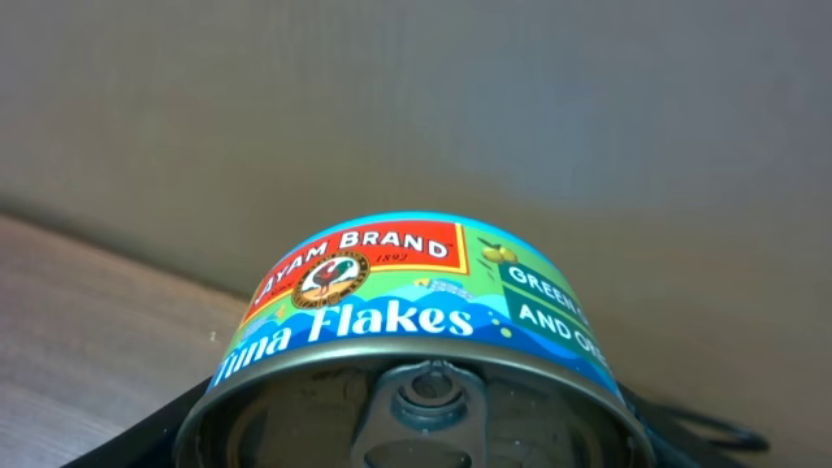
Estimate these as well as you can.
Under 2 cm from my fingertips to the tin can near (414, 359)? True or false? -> false
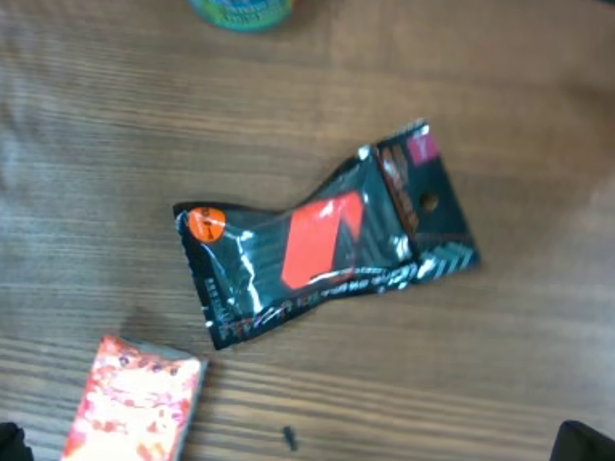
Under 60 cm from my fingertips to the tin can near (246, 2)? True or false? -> true
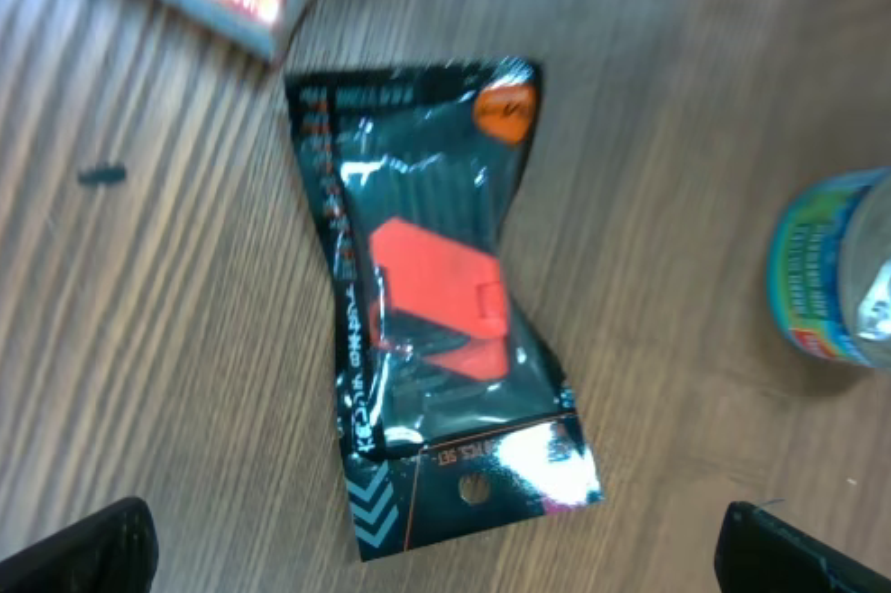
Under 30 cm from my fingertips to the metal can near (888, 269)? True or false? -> true
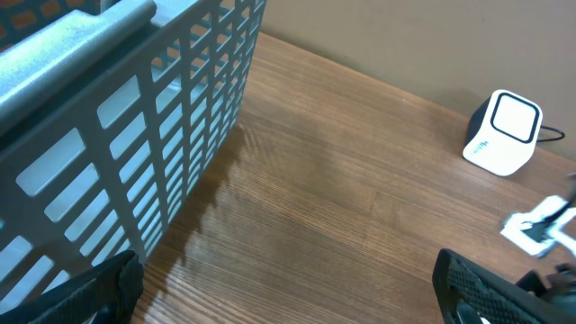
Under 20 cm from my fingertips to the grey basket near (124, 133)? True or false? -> true
